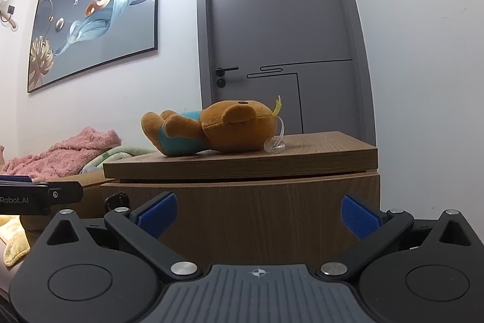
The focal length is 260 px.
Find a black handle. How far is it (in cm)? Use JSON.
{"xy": [220, 72], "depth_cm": 139.0}
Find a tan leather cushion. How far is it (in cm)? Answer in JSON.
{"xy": [92, 204], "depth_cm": 35.7}
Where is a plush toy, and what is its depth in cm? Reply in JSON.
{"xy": [228, 126], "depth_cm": 31.8}
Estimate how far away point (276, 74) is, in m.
1.37
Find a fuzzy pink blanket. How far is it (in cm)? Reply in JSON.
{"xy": [66, 158], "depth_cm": 90.4}
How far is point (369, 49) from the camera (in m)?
1.17
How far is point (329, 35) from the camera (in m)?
1.32
